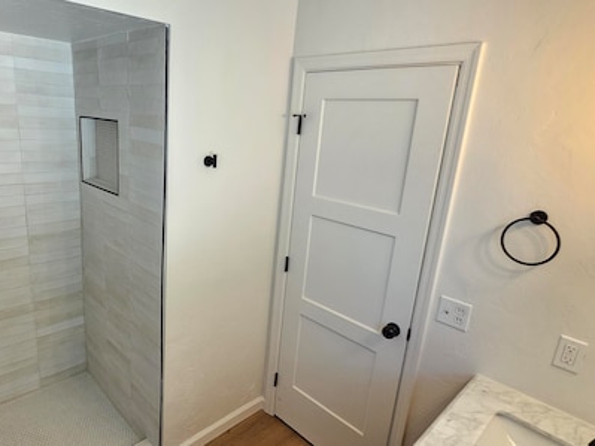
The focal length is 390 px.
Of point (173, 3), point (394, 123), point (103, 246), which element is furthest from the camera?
point (103, 246)

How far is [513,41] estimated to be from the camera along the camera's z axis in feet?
4.70

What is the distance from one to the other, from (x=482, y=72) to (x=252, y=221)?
112 cm

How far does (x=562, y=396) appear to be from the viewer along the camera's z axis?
4.99 feet

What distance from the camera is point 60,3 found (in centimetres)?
118

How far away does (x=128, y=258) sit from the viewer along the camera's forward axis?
72.5 inches

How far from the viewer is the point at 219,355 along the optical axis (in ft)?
6.74

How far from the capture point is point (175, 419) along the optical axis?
191cm

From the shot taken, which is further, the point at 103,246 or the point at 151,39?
the point at 103,246

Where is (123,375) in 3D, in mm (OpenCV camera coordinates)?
(-977, 850, 2058)

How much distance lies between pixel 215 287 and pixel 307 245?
0.52 metres

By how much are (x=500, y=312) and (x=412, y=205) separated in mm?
492

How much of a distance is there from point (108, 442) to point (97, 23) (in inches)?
81.3

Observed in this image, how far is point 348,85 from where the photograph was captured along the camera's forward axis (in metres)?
1.78

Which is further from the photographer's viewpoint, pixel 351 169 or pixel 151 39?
pixel 351 169

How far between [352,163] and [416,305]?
658 millimetres

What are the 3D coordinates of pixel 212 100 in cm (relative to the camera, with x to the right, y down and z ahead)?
(-37, -52, 164)

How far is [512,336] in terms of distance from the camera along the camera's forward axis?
62.0 inches

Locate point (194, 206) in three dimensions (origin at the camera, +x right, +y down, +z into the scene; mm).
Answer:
(-463, -73, 1693)

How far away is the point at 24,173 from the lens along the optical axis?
1877 millimetres

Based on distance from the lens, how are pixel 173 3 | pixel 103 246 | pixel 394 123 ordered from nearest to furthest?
pixel 173 3 < pixel 394 123 < pixel 103 246

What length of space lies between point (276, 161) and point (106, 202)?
3.00 feet

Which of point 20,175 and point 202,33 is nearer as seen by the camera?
point 202,33
